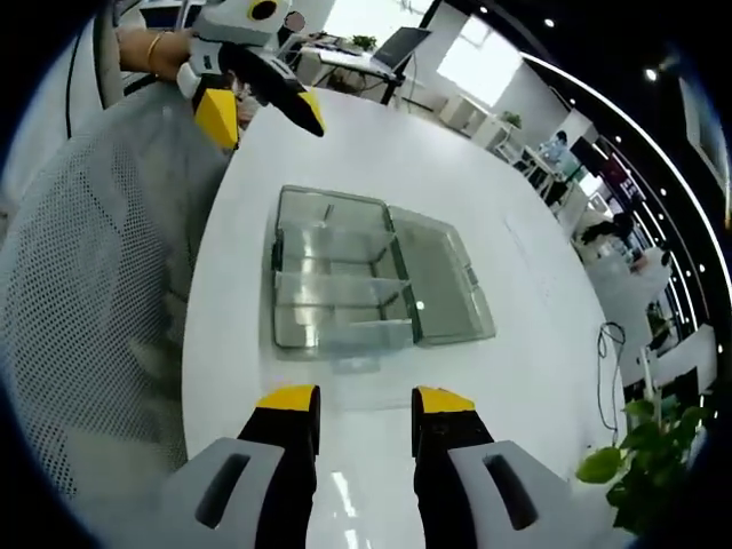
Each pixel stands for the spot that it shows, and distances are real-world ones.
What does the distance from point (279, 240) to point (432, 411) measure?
16.5 cm

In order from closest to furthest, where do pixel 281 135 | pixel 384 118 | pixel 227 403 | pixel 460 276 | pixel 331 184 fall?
pixel 227 403, pixel 460 276, pixel 331 184, pixel 281 135, pixel 384 118

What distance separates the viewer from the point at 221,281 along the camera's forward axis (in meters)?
0.19

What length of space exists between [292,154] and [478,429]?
393 mm

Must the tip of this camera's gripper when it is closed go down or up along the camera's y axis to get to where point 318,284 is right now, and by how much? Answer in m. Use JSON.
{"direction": "up", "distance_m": 0.058}

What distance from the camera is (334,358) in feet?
0.51

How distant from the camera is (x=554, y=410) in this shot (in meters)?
0.26

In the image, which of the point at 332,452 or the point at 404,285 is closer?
the point at 332,452

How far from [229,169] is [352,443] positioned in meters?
0.35

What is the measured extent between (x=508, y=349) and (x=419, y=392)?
0.25 metres

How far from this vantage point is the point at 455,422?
7.3 cm

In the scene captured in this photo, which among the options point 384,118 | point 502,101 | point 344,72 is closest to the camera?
point 384,118

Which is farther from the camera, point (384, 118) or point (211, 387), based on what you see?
point (384, 118)

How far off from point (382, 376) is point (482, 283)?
21.9 centimetres

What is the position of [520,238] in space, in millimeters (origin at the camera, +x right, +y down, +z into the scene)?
(371, -99, 492)

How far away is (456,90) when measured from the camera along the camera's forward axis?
11.187ft

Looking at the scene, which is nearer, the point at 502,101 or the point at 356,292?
the point at 356,292

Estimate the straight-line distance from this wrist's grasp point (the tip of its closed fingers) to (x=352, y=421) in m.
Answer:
0.08

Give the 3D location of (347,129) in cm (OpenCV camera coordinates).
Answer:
(-4.2, -31.9, 44.3)

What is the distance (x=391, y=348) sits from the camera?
0.17m

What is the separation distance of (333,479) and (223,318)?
162 mm

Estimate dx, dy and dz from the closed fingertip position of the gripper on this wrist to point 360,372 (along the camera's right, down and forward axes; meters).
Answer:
(-0.008, 0.003, 0.035)

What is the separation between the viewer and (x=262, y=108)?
1.303 ft

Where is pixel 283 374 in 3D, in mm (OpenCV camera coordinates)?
(-68, 77, 176)

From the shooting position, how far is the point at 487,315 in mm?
257

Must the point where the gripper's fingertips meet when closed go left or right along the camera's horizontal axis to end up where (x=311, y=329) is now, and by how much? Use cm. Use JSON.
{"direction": "left", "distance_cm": 5.2}

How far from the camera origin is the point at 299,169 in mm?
315
